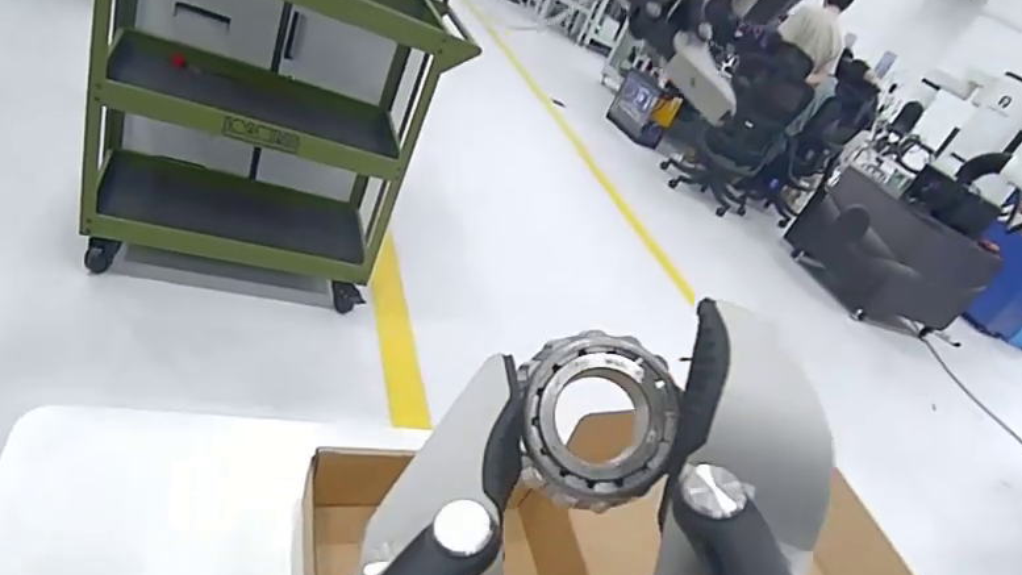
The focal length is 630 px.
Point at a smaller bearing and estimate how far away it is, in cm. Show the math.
Position in the image: (580, 482)
Endpoints: (600, 333), (600, 508)
Span in the image = 508 - 333 = 175 px
True span ~ 3.4 cm
Depth = focal length * true span / span in the image = 630 * 3.4 / 175 = 12.2 cm
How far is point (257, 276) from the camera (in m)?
1.68
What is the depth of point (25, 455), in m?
0.47
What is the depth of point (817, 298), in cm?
375.6
